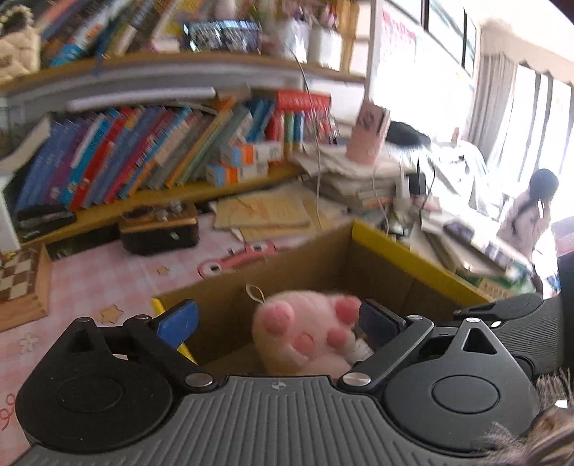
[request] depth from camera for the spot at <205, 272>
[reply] Around 0.388 m.
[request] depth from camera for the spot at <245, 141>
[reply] Around 0.622 m.
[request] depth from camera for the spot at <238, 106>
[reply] Around 0.574 m.
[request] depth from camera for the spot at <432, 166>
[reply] Around 1.338 m.
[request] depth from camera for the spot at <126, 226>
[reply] Around 0.380 m.
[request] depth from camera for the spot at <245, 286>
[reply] Around 0.232 m.
